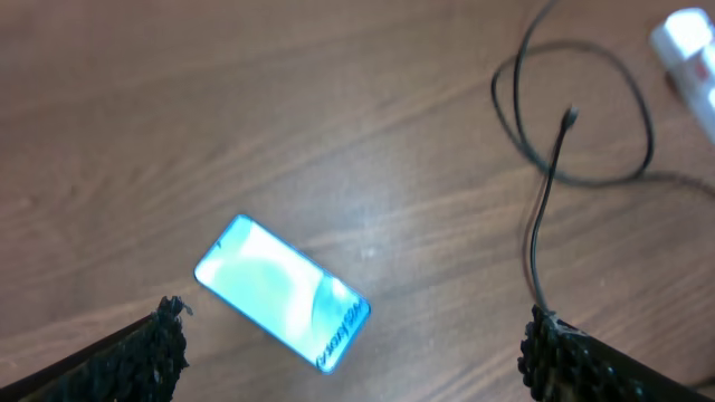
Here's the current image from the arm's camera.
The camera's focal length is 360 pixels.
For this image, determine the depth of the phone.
roughly 33.7 cm
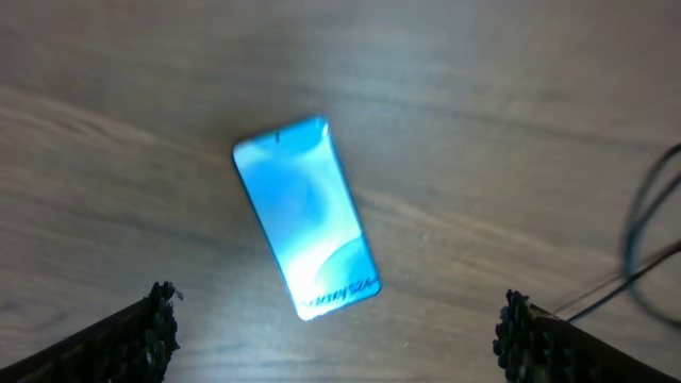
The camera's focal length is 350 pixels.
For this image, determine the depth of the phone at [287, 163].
roughly 25.6 cm
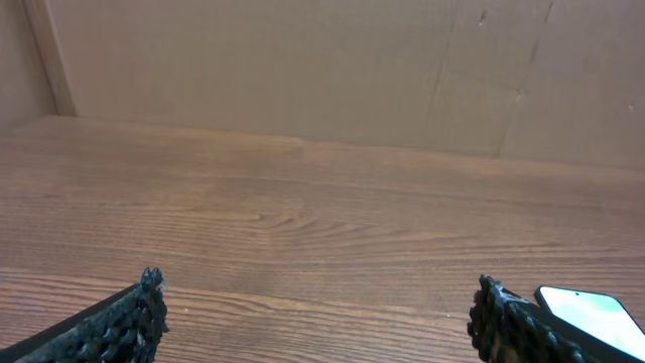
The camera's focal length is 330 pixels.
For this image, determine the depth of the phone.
roughly 30.1 cm
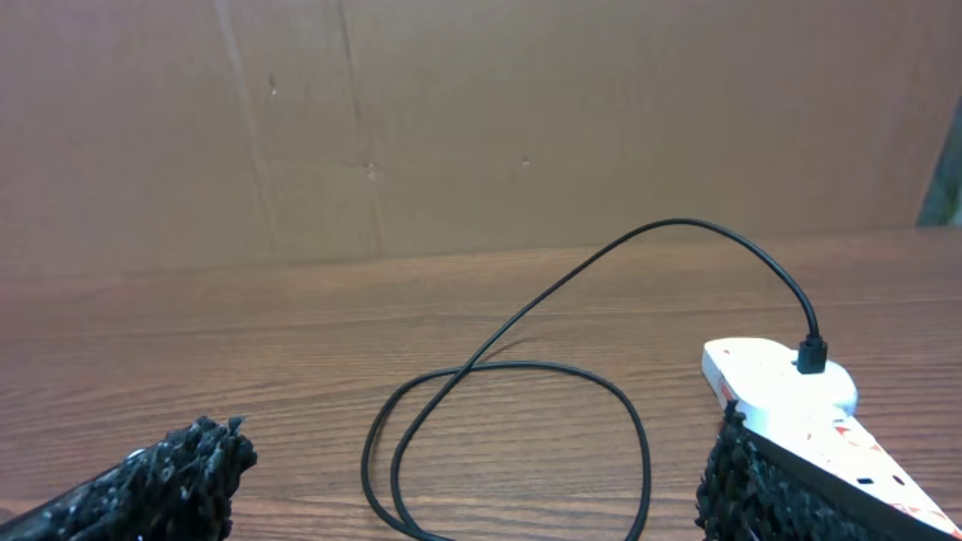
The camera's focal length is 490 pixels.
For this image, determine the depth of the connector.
roughly 28.2 cm
